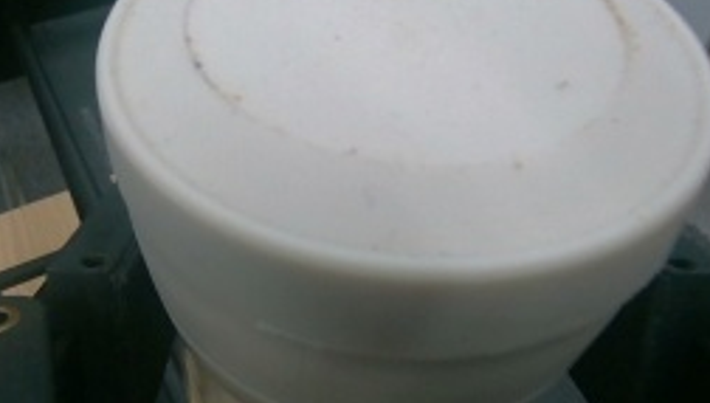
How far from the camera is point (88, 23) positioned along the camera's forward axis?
299 millimetres

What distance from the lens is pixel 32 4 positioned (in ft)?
0.938

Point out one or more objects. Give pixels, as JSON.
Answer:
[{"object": "lid", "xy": [409, 105]}]

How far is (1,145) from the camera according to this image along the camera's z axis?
1.529 m

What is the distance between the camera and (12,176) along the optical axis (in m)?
1.459

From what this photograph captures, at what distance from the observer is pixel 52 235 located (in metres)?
0.591

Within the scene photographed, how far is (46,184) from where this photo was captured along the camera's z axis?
1.452 m

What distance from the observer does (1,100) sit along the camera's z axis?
164.5cm
